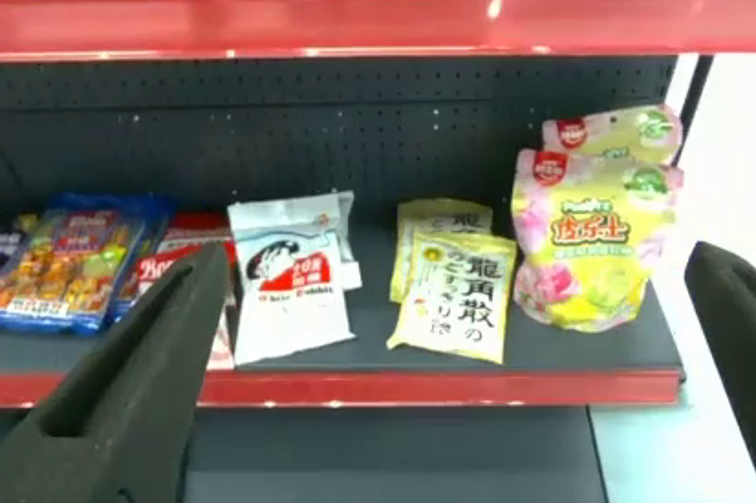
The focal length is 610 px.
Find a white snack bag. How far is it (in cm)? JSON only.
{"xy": [293, 319], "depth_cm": 71.9}
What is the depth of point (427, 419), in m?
1.11
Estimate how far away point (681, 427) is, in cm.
123.9
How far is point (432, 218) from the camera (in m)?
0.86
